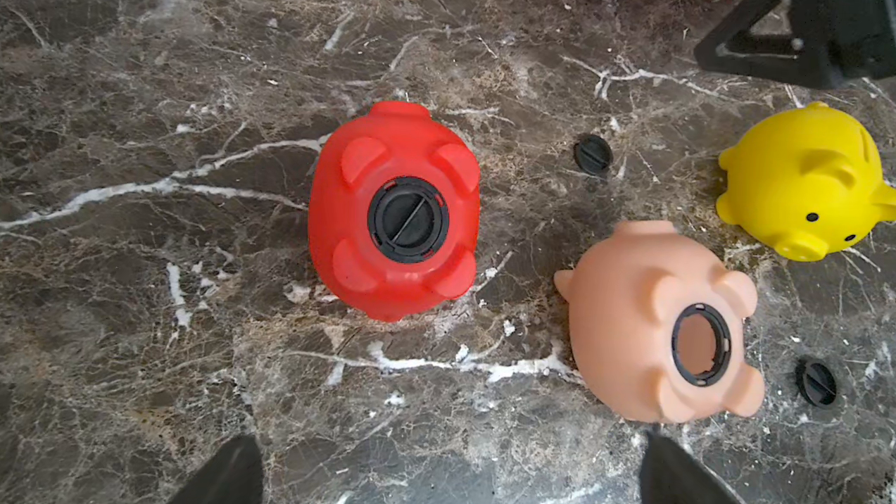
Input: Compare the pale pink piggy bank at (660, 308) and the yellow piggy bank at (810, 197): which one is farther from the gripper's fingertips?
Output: the yellow piggy bank
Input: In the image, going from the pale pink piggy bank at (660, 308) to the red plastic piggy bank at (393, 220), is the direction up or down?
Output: up
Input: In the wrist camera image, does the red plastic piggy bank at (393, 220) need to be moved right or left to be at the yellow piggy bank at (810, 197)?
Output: right
